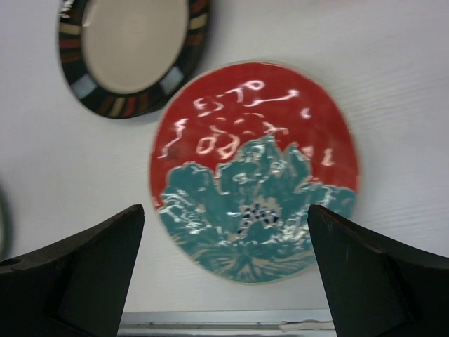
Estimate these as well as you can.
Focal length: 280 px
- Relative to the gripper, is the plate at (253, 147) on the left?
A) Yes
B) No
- B)
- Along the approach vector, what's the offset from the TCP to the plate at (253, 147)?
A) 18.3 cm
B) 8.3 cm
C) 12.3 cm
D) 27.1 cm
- C)
